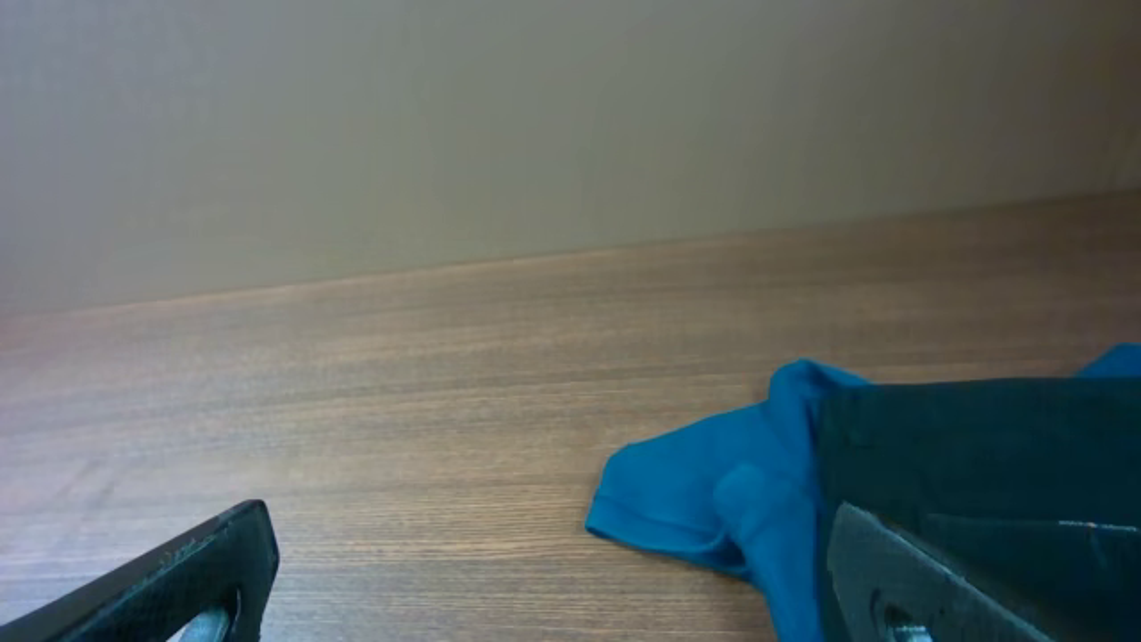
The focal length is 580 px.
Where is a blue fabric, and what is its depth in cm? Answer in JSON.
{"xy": [667, 514], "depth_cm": 29.9}
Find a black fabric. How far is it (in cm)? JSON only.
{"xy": [992, 462], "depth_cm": 27.6}
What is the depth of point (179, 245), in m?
0.65
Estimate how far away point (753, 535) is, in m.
0.26
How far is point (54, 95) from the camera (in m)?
0.56
